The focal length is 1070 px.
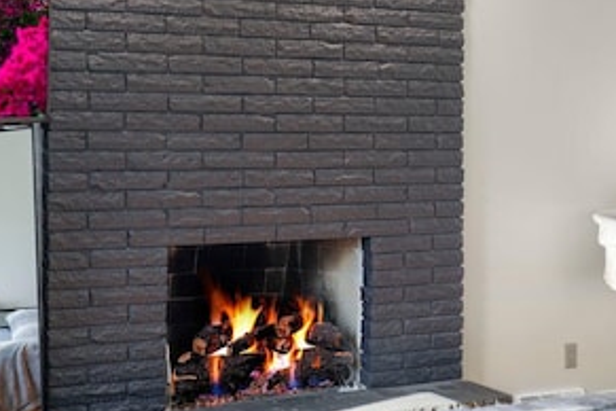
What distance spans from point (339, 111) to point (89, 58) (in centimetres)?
102

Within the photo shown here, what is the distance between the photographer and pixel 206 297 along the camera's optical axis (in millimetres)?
4100

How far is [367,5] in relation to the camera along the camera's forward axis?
4169mm

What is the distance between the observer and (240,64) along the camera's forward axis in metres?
3.92

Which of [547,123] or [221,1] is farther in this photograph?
[547,123]

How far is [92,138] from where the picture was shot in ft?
12.0

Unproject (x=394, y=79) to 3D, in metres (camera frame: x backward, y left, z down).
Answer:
(-4.25, -0.34, -0.50)

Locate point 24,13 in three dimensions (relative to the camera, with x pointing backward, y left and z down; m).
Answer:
(-3.52, 0.96, -0.65)

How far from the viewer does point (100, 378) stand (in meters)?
3.74

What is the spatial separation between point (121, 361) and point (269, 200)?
2.65 ft

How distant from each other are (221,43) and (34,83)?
0.71 metres

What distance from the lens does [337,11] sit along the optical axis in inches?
162

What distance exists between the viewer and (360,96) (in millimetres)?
4184

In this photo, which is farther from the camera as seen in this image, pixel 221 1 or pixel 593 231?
pixel 593 231

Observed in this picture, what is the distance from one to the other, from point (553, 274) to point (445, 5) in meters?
1.30

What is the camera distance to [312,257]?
4.36 metres

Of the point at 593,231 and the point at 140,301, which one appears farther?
the point at 593,231

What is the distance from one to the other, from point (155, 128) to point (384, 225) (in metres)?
1.05

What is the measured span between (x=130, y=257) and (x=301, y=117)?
2.79 feet

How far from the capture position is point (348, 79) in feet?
13.6

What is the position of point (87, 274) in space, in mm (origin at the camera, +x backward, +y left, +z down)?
(-3687, 765, 239)
